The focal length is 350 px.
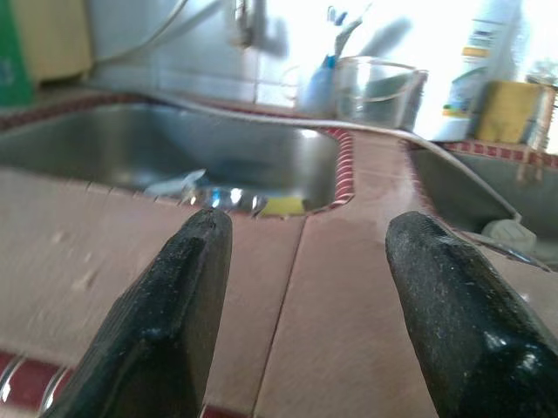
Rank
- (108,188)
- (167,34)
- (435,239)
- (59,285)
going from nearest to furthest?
(435,239), (59,285), (108,188), (167,34)

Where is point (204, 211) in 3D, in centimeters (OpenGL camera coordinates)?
(-2.0, -0.2, -9.4)

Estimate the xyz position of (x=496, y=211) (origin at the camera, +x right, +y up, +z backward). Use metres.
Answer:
(0.334, -0.009, -0.533)

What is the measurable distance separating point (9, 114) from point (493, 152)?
65.2cm

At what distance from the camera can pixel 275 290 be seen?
186 mm

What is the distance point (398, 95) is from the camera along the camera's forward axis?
48.4 centimetres

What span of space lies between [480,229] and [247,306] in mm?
503

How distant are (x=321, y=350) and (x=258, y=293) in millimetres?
44

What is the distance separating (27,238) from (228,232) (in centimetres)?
17.3

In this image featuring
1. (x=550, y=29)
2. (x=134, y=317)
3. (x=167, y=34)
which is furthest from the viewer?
(x=167, y=34)

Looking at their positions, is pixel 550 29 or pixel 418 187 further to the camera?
pixel 550 29

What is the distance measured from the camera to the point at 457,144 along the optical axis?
51.9 cm

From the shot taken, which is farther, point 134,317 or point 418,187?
point 418,187

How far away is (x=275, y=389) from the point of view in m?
0.14

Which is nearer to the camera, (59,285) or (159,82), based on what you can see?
(59,285)

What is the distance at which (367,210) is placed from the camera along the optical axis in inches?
11.13

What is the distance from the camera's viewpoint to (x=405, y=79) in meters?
0.48

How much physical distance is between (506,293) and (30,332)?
0.567 ft

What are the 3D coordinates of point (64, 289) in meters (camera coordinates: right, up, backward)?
(-0.105, -0.041, -0.171)

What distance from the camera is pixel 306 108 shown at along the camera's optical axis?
0.56 m

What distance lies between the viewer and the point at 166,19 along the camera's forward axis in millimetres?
593

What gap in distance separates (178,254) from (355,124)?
0.47 metres

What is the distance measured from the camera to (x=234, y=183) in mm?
602
